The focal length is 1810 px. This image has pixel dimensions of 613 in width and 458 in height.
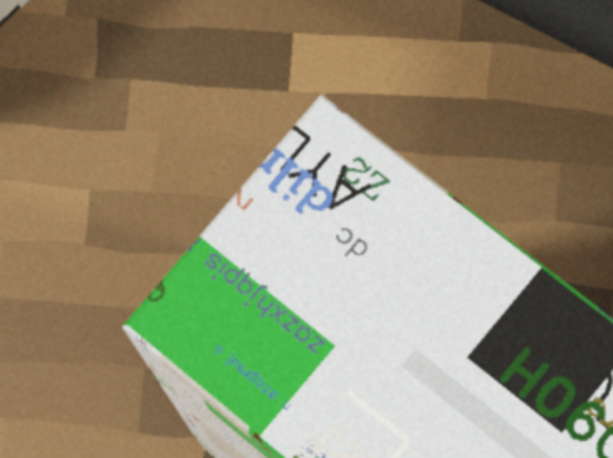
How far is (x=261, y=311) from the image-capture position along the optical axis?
0.358 m

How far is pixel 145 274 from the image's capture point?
557mm

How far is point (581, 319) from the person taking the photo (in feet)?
1.169

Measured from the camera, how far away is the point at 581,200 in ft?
1.834

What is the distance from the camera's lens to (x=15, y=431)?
54.6cm

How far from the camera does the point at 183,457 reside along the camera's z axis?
543mm

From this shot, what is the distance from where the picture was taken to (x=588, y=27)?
0.521 m

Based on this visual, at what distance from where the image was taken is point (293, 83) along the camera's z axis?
57.1cm

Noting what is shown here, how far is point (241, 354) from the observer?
0.356m
